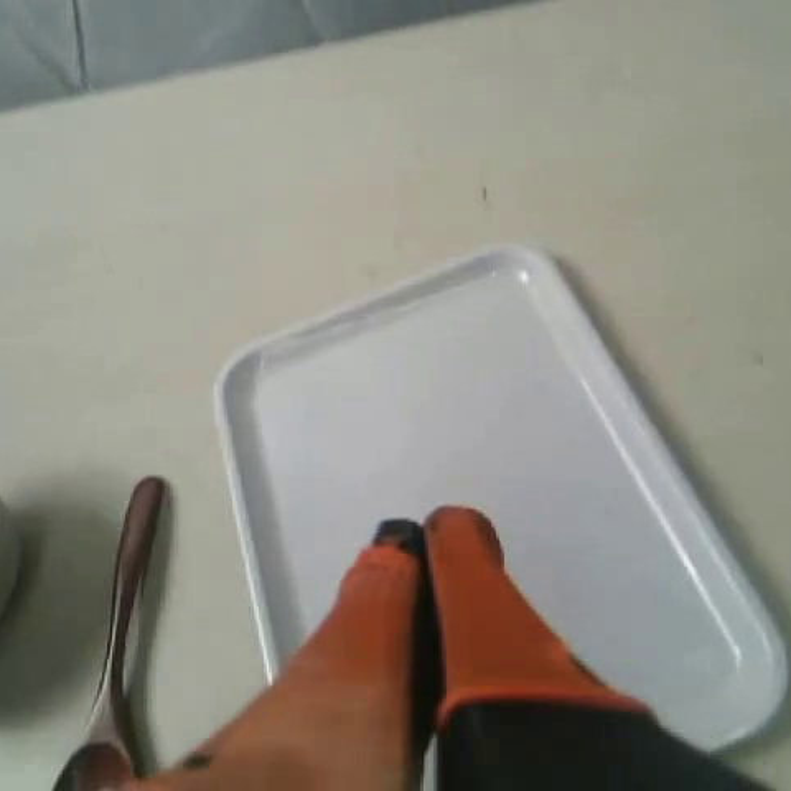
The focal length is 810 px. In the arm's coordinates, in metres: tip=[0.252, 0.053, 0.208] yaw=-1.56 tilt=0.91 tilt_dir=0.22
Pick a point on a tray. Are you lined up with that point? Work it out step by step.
Tray: at (470, 414)
Spot straight below the gripper: (558, 743)
Gap right in the image ≈ -0.033 m
Gap up in the image ≈ 0.149 m
Image right, in the arm's axes = (cos(yaw), sin(yaw)) = (cos(-1.56), sin(-1.56)) = (0.011, -1.000)
Image up, in the arm's axes = (-sin(yaw), cos(yaw)) = (1.000, 0.011)
Move = gap right × image right + gap up × image up = -0.033 × (0.011, -1.000) + 0.149 × (1.000, 0.011) = (0.149, 0.035) m
Goal = tip + move = (0.252, 0.053) + (0.149, 0.035) = (0.401, 0.088) m
Distance to move = √(0.149² + 0.035²) = 0.153 m
Lined up (within 0.02 m)? 0.153 ≥ 0.02, so no
